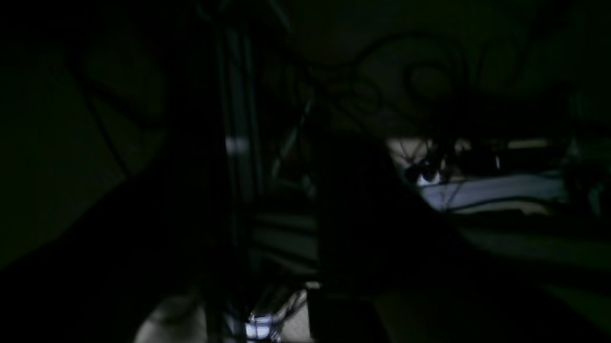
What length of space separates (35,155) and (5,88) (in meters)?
0.099

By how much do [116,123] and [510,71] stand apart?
2.481 feet

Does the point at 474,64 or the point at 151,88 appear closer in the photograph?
the point at 151,88

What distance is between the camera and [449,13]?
0.779 m

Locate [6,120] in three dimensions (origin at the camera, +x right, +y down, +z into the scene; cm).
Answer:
(-40.3, -6.9, 48.7)

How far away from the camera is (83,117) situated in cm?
52.5

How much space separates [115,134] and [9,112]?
0.136 m

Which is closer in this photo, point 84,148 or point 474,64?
point 84,148

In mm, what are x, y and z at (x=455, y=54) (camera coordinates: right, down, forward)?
(286, -224, 779)

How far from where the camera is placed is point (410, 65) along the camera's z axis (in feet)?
2.417

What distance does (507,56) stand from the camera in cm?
82.8

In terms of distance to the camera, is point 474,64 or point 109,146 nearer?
point 109,146

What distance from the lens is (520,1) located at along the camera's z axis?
0.854 m

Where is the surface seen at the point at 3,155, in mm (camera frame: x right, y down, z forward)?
(-405, -22, 482)

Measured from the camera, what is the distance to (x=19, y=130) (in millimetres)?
492

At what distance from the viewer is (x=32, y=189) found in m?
0.490

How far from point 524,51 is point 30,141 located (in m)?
0.919

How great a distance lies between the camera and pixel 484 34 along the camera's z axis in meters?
0.809

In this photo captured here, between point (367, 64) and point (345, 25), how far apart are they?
77 millimetres

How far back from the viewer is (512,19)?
840 millimetres

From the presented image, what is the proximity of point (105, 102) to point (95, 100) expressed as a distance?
14 millimetres
